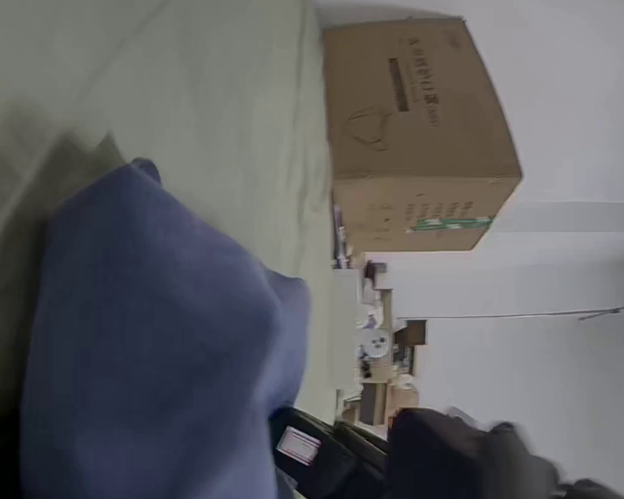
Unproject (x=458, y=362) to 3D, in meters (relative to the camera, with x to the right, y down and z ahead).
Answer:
(1.300, 0.950, 2.869)

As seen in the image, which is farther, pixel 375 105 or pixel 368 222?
pixel 368 222

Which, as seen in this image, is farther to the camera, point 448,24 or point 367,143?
point 448,24

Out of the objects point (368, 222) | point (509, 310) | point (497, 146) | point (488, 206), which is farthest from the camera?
point (509, 310)

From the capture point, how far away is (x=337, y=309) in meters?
0.810

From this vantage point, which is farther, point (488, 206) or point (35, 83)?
point (488, 206)

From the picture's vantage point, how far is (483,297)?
2.921 metres

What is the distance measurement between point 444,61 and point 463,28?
0.653 ft

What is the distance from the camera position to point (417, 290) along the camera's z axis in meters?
3.045

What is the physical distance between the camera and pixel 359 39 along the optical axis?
99.8cm

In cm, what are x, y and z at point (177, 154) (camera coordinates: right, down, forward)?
(-5.2, -3.8, 13.0)

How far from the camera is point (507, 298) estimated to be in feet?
9.490

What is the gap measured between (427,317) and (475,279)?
0.536 m

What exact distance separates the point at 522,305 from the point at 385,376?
1843mm

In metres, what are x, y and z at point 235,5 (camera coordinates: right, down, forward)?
(-0.043, -0.166, 0.200)

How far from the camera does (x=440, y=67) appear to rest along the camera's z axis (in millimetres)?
923

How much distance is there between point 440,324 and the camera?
2990 millimetres

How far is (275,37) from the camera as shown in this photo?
31.0cm

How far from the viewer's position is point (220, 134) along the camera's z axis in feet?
0.570

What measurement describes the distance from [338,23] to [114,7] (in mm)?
1170

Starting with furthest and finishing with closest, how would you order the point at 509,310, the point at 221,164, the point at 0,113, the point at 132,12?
the point at 509,310
the point at 221,164
the point at 132,12
the point at 0,113

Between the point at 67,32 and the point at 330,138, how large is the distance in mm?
855

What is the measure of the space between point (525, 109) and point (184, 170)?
167.4 centimetres
